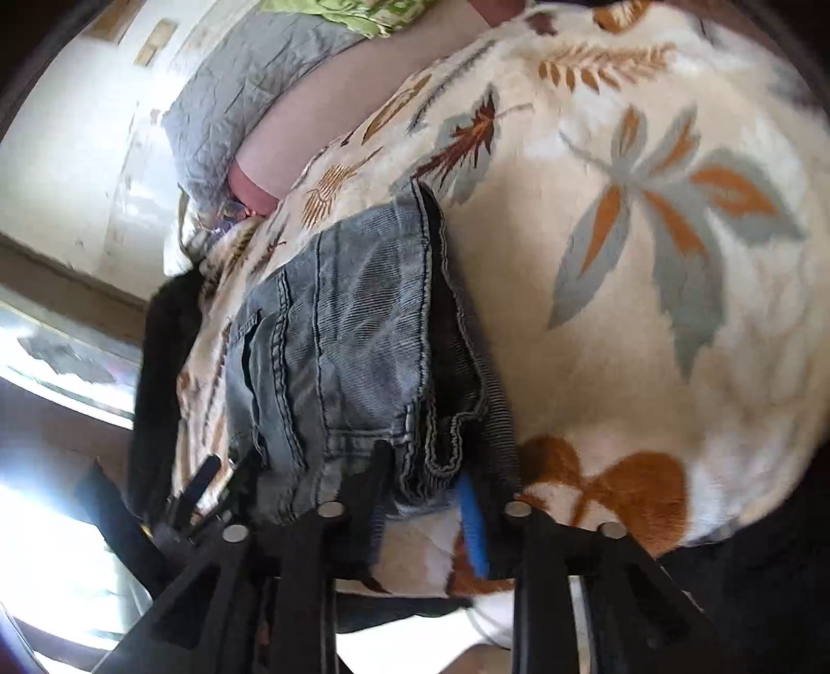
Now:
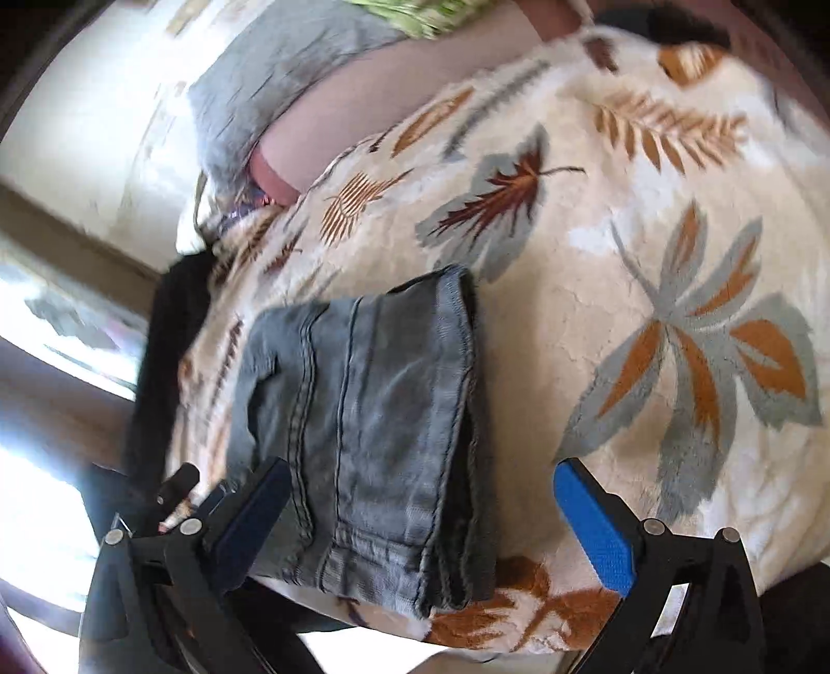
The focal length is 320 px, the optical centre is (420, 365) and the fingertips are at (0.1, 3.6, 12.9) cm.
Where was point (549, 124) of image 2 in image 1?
[498, 81]
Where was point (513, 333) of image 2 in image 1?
[488, 235]
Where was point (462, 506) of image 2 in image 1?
[469, 379]
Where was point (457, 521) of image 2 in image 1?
[469, 395]
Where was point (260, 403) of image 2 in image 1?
[249, 355]
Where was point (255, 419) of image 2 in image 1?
[248, 372]
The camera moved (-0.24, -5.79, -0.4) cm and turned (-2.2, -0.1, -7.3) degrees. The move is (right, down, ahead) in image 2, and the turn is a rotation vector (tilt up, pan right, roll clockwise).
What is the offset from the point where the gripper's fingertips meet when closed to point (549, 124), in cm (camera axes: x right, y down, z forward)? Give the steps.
Same point in image 1: (498, 81)
Lens distortion: too large to triangulate
Estimated depth ≈ 19.4 cm
Right of the camera ≈ 10.7 cm
Down from the camera ≈ -20.1 cm
From the fingertips = (right, down, depth) − fingertips = (10.7, -20.1, 19.4) − (0.1, 3.6, 12.9) = (10.6, -23.7, 6.5) cm
Between the fingers? no
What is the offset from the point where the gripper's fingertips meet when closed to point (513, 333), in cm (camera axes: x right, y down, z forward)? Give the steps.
Same point in image 1: (488, 235)
Lens distortion: too large to triangulate
Estimated depth ≈ 16.6 cm
Right of the camera ≈ 5.0 cm
Down from the camera ≈ -1.7 cm
From the fingertips = (right, down, depth) − fingertips = (5.0, -1.7, 16.6) − (0.1, 3.6, 12.9) = (4.9, -5.3, 3.7) cm
Between the fingers? no
